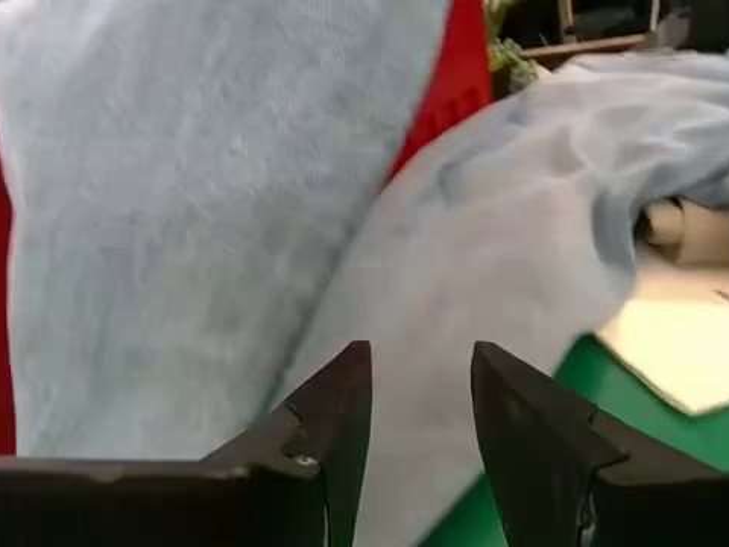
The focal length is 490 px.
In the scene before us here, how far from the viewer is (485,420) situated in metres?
0.092

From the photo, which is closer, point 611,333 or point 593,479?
point 593,479

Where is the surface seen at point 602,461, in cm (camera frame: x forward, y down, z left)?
(5.8, 2.2, -2.8)

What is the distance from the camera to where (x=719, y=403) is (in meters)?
0.200

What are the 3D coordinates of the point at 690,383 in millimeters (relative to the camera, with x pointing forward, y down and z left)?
(212, 48, -141)

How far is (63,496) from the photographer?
3.5cm

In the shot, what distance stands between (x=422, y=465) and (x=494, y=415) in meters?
0.132

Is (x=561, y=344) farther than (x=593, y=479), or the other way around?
(x=561, y=344)

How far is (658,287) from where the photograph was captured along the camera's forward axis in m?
0.264

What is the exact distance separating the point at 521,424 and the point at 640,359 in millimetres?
187

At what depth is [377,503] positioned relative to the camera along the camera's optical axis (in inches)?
7.84

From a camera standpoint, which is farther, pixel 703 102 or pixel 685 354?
pixel 703 102

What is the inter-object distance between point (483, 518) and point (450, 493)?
0.015 meters

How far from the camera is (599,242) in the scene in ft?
0.883

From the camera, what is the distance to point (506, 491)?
0.271 feet

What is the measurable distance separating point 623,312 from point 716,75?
0.725 ft

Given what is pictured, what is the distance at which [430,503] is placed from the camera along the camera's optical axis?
7.69 inches
